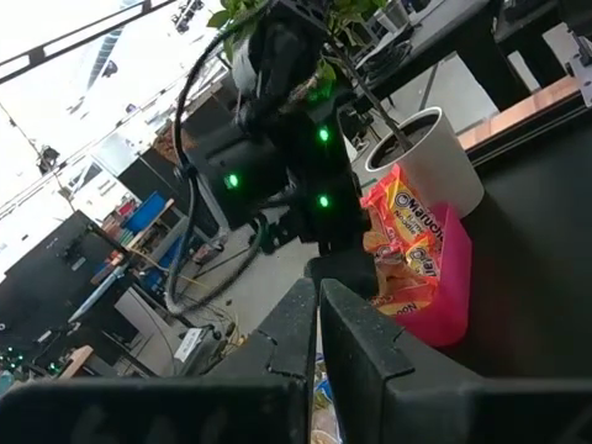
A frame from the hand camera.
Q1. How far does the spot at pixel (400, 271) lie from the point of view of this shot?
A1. roughly 41.8 centimetres

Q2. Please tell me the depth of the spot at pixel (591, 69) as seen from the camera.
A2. roughly 58.9 centimetres

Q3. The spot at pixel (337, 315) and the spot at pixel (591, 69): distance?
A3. roughly 69.8 centimetres

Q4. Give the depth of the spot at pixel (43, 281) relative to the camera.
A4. roughly 272.7 centimetres

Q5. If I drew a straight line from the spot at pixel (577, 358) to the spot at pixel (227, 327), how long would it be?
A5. roughly 300.3 centimetres

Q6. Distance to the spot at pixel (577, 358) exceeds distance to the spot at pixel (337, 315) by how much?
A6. roughly 24.6 centimetres

